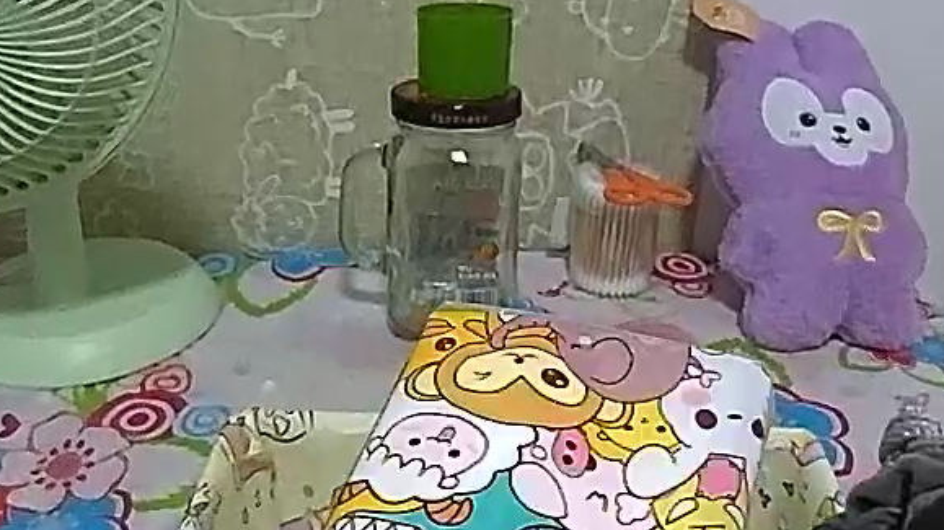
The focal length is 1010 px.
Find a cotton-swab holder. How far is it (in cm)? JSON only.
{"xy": [613, 227], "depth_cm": 61.2}
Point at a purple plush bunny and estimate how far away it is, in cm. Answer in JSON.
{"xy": [817, 186], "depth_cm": 56.8}
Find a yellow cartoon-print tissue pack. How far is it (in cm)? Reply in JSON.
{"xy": [538, 527], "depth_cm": 11.5}
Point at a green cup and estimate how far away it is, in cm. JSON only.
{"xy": [465, 51], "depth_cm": 50.6}
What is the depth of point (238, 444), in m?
0.309
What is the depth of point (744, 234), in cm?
58.9
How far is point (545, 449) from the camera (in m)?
0.123
